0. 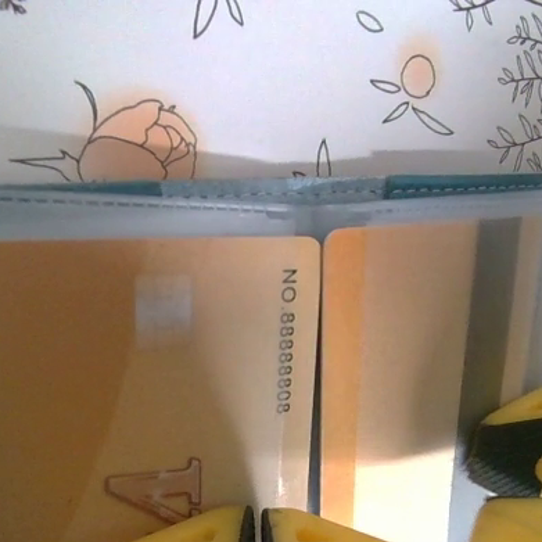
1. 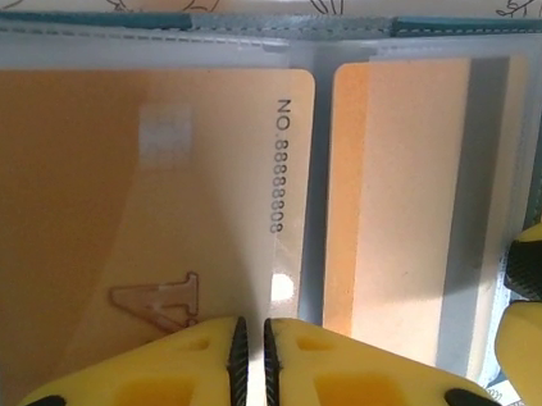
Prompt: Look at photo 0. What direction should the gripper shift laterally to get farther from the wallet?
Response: Left.

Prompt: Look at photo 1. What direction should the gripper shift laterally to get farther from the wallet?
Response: Right.

